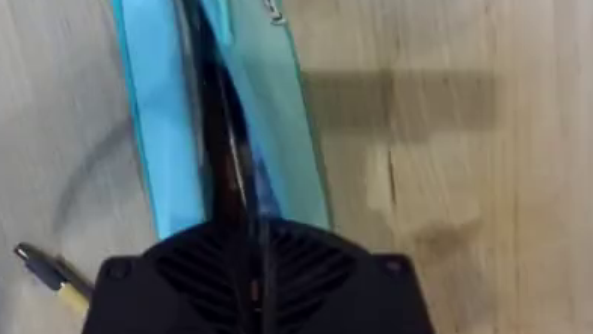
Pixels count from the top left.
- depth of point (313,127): 30.0 cm
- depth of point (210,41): 21.3 cm
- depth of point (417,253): 31.7 cm
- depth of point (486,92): 30.6 cm
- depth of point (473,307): 32.4 cm
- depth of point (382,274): 14.5 cm
